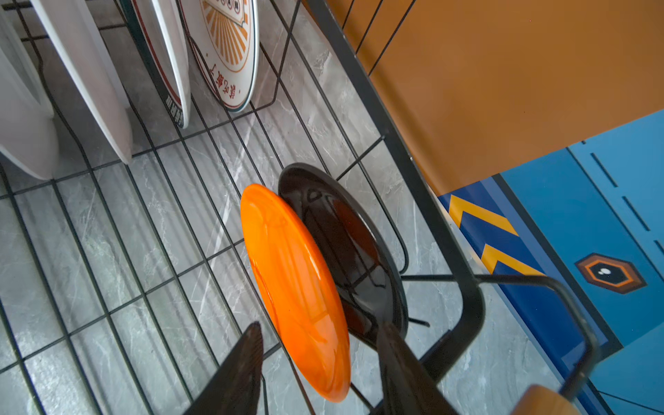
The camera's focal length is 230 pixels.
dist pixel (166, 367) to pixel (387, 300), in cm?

21.1 cm.

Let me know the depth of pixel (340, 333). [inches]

5.2 in.

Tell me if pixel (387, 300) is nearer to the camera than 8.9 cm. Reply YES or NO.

NO.

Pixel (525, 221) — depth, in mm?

281 mm.

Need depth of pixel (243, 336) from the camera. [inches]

3.2 in.

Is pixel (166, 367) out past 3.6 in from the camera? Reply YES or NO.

YES.

